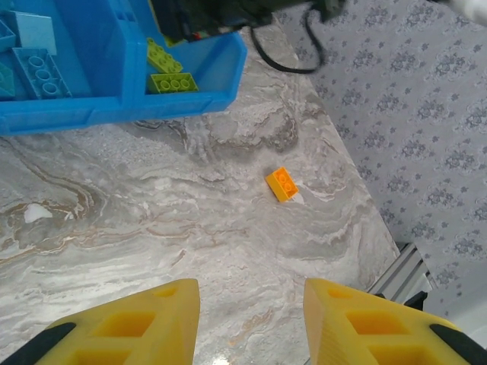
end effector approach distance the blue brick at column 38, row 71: 9.9 in
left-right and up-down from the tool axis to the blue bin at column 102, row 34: left by 6.0 in, then up by 3.1 in
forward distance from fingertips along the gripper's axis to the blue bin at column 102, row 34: 10.6 in
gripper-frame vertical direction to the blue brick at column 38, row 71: up
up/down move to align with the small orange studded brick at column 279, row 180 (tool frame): down by 4.9 in
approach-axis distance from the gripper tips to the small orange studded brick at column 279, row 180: 13.8 in
